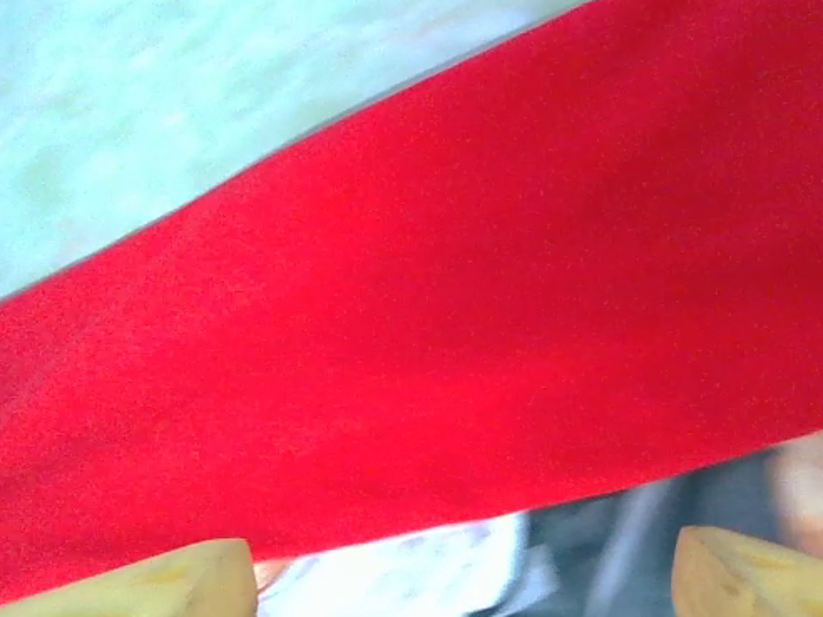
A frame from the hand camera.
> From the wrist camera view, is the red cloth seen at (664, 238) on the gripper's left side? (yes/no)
no
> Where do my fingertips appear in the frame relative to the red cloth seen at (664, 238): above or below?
below
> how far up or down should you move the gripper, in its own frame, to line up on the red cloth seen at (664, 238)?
up 0.8 inches
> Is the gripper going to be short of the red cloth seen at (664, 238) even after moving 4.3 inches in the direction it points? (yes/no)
no
